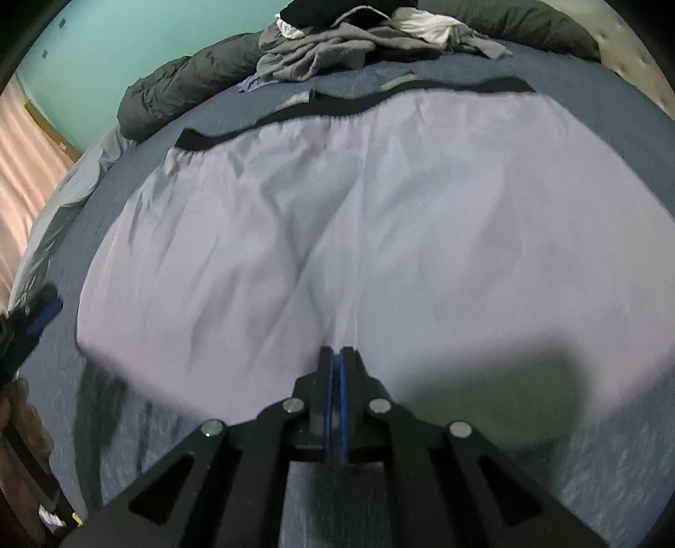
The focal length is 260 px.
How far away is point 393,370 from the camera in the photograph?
0.343 feet

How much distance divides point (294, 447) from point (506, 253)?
4.73 inches

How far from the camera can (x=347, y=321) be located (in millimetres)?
122

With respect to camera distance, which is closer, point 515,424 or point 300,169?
point 515,424

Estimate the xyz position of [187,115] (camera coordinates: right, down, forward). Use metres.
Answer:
(-0.455, -0.535, 0.563)

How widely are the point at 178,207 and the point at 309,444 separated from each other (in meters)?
0.228

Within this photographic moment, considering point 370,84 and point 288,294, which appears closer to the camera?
point 288,294

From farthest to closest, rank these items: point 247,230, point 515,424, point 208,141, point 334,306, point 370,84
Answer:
point 370,84 > point 208,141 > point 247,230 > point 334,306 > point 515,424

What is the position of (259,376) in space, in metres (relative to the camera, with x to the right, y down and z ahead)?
(-0.037, 0.042, 0.116)

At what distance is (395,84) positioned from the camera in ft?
0.673

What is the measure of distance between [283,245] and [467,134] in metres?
0.158

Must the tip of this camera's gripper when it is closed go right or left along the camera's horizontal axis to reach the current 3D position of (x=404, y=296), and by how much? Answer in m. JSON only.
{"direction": "right", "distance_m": 0.030}

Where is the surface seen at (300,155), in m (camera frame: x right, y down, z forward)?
(-0.029, -0.108, 0.188)

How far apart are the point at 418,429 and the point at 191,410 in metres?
0.123

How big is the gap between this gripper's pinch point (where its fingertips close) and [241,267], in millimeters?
77

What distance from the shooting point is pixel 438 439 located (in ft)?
0.209

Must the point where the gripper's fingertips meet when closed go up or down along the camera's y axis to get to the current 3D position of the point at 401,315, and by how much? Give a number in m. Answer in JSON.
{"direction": "up", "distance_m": 0.025}

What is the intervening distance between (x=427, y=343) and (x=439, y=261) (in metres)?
0.039

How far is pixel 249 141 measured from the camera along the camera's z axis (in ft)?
0.744

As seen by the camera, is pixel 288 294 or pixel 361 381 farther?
pixel 288 294

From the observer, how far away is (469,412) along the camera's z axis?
0.288ft

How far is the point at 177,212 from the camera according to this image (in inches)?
7.68

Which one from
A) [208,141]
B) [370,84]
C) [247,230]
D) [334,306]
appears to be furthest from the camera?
[370,84]

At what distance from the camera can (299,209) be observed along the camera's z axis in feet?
0.523

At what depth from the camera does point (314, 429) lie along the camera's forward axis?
0.072 m

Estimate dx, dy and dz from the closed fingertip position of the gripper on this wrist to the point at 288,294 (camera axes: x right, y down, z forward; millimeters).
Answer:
(-25, -34, 2)

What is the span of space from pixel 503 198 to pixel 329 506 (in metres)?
0.179
